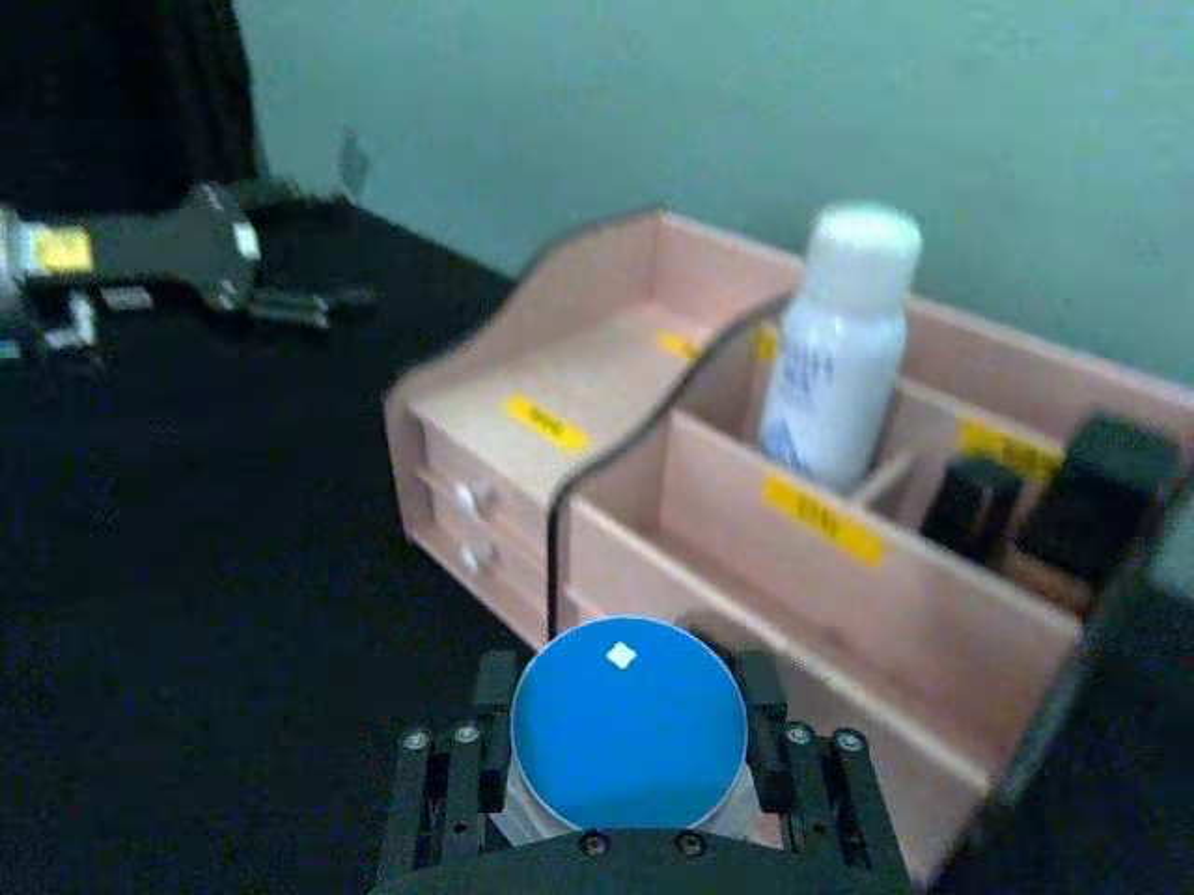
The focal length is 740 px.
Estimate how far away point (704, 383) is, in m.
0.312
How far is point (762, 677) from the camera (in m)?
0.150
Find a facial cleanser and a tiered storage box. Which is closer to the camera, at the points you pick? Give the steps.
Facial cleanser: pixel (840, 344), depth ≈ 24.9 cm
Tiered storage box: pixel (616, 371), depth ≈ 37.5 cm
Depths: 24.9 < 37.5
Closer to the camera: facial cleanser
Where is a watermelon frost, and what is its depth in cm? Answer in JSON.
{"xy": [629, 726], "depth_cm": 14.6}
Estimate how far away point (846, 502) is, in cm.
25.9
